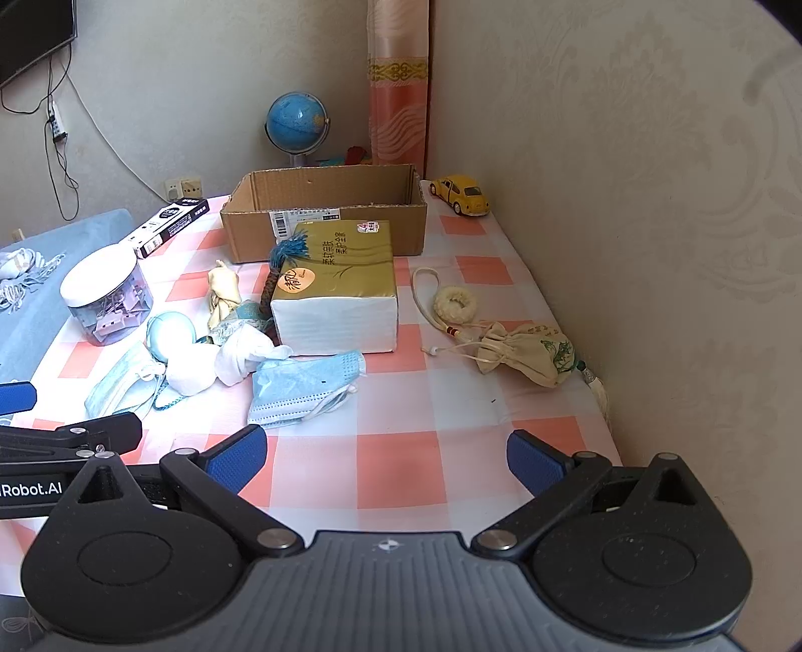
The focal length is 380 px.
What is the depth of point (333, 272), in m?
0.289
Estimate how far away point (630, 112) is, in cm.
19.5
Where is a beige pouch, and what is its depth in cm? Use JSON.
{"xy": [527, 352], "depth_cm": 26.5}
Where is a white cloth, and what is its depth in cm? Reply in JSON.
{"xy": [235, 358], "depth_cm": 26.1}
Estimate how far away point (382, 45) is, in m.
0.695
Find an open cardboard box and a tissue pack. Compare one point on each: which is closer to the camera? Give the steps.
Open cardboard box: at (326, 211), depth ≈ 37.0 cm
Tissue pack: at (335, 300), depth ≈ 27.0 cm
Compare the depths: 27.0 < 37.0
Answer: tissue pack
